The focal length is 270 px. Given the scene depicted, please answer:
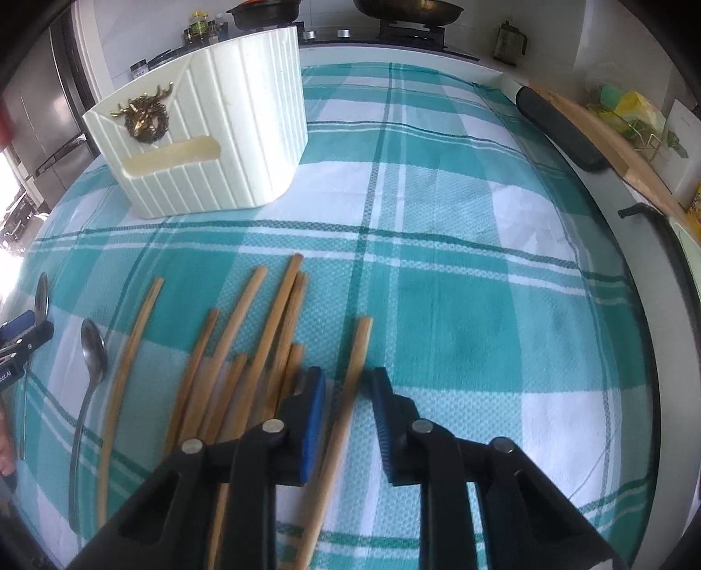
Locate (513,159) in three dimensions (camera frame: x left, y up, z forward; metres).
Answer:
(-0.184, 0.159, 0.224)

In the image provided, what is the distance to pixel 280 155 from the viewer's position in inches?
6.62

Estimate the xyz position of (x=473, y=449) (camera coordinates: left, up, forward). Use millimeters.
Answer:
(-38, -43, 65)

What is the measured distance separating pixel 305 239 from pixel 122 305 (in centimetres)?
14.8

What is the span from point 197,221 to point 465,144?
0.270m

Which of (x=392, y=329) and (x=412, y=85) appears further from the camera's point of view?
(x=412, y=85)

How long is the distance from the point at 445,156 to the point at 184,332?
25.7 centimetres

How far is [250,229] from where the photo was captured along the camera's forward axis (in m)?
0.174

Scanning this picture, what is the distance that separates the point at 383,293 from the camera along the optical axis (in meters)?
0.149

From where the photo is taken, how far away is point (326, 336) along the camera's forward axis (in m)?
0.137

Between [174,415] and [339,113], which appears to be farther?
[339,113]

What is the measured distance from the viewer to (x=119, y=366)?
0.126 m

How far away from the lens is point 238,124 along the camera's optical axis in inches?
4.93

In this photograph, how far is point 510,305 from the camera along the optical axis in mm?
142

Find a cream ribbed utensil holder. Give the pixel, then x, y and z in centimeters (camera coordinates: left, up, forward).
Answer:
[246,122], at (6.0, 10.9, 12.7)

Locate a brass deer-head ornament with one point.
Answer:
(145, 116)

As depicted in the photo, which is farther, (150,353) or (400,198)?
(400,198)

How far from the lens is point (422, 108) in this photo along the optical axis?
281mm

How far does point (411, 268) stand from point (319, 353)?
7.3 cm
